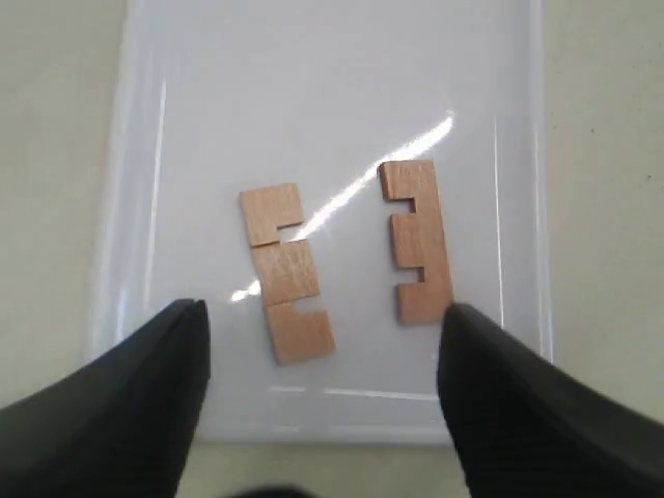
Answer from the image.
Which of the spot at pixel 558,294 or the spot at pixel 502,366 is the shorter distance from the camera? spot at pixel 502,366
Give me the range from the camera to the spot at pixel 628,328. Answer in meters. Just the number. 0.242
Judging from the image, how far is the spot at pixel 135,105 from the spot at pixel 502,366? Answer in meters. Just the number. 0.188
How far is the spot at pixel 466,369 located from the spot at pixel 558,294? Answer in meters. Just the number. 0.158
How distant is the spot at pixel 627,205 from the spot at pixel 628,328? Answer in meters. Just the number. 0.059
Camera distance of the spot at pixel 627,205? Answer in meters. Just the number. 0.254
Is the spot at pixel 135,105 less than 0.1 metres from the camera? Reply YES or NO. NO.
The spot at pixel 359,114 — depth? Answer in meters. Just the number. 0.238
